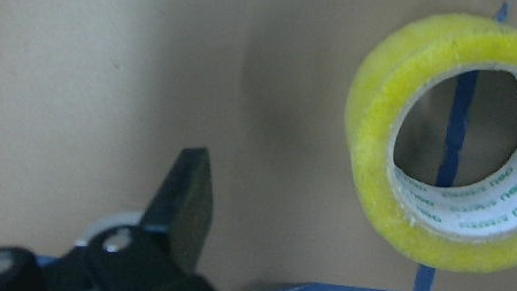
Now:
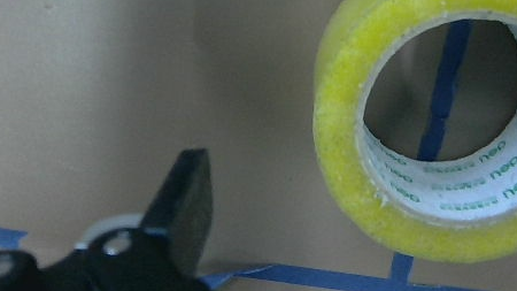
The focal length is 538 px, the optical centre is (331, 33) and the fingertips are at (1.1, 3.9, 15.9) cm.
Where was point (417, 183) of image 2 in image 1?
[438, 206]
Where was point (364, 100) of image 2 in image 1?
[394, 138]
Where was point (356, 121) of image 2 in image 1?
[388, 155]
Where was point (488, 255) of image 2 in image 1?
[502, 265]
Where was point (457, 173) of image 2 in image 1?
[471, 196]
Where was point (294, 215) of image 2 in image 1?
[329, 239]
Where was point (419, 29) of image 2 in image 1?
[439, 79]
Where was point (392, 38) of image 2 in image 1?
[416, 87]
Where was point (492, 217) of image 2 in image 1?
[504, 233]
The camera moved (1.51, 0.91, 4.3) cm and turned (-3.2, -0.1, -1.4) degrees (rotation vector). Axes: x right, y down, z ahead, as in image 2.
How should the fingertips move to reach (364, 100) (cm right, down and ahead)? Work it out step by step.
Same point in image 1: (394, 138)
Lens distortion: small
Corrected for the turn = (394, 138) rotated by (3.2, 0.1, 1.4) degrees = (392, 109)
Disparity in x = 392 - 364 = 28 px
Pixels from centre = 392 - 331 = 61 px
Depth = (focal length × move right - pixels from centre × move ahead) / disparity = (538 × 1.51 - 61 × 4.3) / 28 = (812.38 - 262.3) / 28 = 550.08 / 28 = 19.6 cm
Right of the camera = (x - centre x) × depth / focal length = (364 - 331) × 19.6 / 538 = 1.2 cm
Down from the camera = (y - centre y) × depth / focal length = (100 - 33) × 19.6 / 538 = 2.4 cm
Offset = (right, down, depth) - fingertips = (1.2, 2.4, 19.6) - (1.1, 3.9, 15.9) = (0.1, -1.5, 3.7) cm
If I closed now, would that point be between the fingertips? no
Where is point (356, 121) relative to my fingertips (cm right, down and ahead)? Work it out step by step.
Same point in image 1: (388, 155)
Lens distortion: small
Corrected for the turn = (388, 155) rotated by (3.2, 0.1, 1.4) degrees = (386, 125)
Disparity in x = 386 - 356 = 30 px
Pixels from centre = 386 - 331 = 55 px
Depth = (focal length × move right - pixels from centre × move ahead) / disparity = (538 × 1.51 - 55 × 4.3) / 30 = (812.38 - 236.5) / 30 = 575.88 / 30 = 19.2 cm
Right of the camera = (x - centre x) × depth / focal length = (356 - 331) × 19.2 / 538 = 0.9 cm
Down from the camera = (y - centre y) × depth / focal length = (121 - 33) × 19.2 / 538 = 3.1 cm
Offset = (right, down, depth) - fingertips = (0.9, 3.1, 19.2) - (1.1, 3.9, 15.9) = (-0.2, -0.8, 3.3) cm
If I closed now, would that point be between the fingertips? no
